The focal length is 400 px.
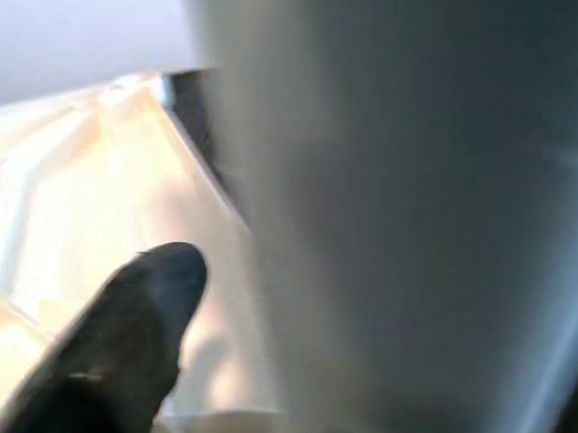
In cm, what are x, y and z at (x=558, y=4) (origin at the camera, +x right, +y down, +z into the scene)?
(5.4, -4.3, 7.9)

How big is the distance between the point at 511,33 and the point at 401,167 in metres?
0.031

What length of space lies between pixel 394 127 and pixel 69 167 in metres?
0.269

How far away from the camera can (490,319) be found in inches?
2.66

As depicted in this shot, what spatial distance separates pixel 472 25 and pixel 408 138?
0.92 inches

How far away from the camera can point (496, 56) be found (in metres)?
0.074

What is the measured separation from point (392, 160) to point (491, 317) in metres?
0.033

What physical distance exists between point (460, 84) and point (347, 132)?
23 mm

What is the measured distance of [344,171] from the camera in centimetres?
8.0

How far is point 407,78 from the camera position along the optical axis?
0.077 metres

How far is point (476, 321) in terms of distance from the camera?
0.068m

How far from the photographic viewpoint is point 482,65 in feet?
0.245

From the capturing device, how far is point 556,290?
0.069 meters

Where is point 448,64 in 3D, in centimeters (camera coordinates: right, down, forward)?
(3.0, -2.9, 7.4)

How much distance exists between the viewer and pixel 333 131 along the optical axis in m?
0.083

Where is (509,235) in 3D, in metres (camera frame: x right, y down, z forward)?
(0.039, 0.003, 0.070)

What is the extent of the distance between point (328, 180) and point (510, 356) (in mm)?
45

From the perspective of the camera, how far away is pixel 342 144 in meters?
0.081
